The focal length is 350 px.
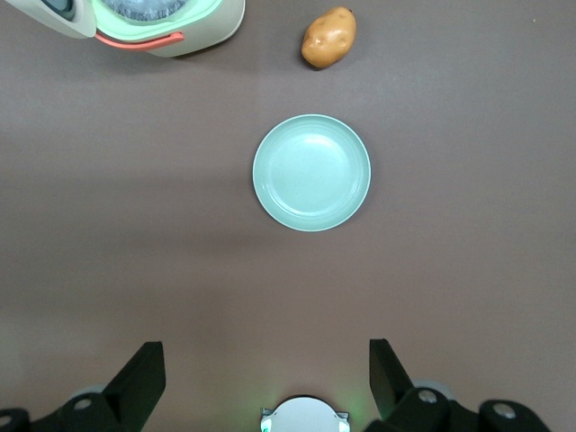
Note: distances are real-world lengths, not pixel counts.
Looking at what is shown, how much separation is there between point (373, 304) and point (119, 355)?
528 mm

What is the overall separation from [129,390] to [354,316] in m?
0.603

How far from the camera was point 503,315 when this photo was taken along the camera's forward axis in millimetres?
661

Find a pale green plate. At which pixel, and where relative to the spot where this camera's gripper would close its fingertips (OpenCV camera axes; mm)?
(312, 172), offset (45, -129, 441)

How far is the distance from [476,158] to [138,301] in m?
0.679

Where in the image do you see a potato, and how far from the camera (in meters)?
(328, 38), 0.508 meters

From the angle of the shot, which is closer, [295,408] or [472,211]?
[472,211]

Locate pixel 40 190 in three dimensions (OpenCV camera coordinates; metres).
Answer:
(-0.464, -0.049, 0.633)

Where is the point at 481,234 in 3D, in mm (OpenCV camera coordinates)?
(342, 32, 623)

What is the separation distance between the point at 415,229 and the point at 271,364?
0.391 m

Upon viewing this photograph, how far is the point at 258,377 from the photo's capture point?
2.328 ft

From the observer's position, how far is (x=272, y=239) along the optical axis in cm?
63.7

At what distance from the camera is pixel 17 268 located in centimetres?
67.3

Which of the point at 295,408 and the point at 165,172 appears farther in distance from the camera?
the point at 295,408

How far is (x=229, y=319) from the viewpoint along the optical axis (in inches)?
26.72

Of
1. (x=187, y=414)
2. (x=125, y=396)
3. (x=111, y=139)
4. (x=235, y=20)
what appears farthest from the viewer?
(x=187, y=414)

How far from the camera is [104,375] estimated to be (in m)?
0.725

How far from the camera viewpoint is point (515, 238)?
2.044 feet

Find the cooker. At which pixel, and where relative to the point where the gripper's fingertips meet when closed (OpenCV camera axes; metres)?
(193, 22), offset (-0.112, -0.295, 0.272)

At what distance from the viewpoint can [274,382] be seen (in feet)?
2.333
